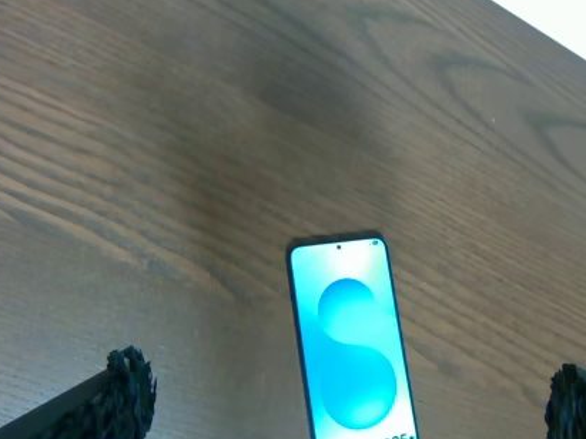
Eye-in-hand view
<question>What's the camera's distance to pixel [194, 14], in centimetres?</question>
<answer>It's about 35.2 centimetres away.</answer>
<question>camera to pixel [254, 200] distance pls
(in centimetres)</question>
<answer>The depth is 33.1 centimetres.</answer>
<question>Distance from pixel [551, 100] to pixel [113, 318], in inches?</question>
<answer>Around 16.6 inches, point to point.</answer>
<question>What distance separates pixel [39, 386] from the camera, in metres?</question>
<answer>I'd say 0.276 metres.</answer>
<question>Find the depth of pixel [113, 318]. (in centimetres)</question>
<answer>It's roughly 29.3 centimetres from the lens.</answer>
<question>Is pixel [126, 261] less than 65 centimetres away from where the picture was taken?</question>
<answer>yes</answer>
